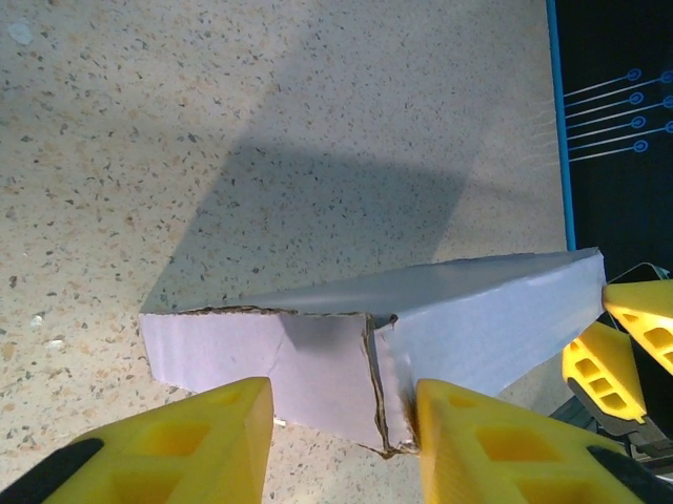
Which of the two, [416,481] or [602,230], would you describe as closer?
[416,481]

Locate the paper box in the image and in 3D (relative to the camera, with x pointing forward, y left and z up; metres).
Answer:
(473, 326), at (0.117, -0.039, -0.021)

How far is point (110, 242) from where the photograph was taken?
171mm

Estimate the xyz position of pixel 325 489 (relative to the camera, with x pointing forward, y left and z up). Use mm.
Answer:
(242, 7, -142)

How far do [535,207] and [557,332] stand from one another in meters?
0.406

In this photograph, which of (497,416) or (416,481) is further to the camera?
(416,481)

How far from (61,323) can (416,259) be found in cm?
24.3

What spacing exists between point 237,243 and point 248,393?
141 millimetres

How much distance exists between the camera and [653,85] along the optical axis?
23.61 inches

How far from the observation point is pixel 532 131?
53.9 cm

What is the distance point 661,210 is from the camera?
1.934 ft

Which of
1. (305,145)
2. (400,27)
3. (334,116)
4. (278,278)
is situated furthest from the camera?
(400,27)

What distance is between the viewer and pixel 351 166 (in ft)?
0.923

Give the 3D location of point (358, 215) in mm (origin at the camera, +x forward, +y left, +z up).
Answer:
(282, -15, 24)

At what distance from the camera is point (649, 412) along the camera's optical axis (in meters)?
0.218

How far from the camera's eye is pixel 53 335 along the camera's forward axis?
0.154 meters

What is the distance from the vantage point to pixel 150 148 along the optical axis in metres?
0.186
